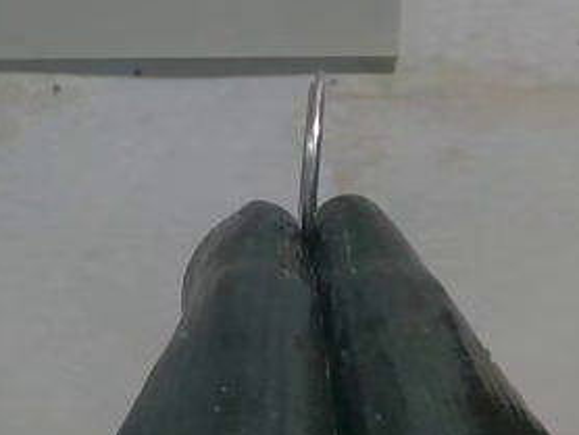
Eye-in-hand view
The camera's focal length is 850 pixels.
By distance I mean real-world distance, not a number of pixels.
Next, the distance between the point at [482, 34] and the point at [542, 69]. Round it. Say it as you would aloud.
Answer: four centimetres
Find the distance between the point at [319, 221] and the camera. Round it. Say it as you would aloud.
Answer: nine centimetres
For this image, is the point at [542, 69] less than 100 centimetres away from the camera?
Answer: yes
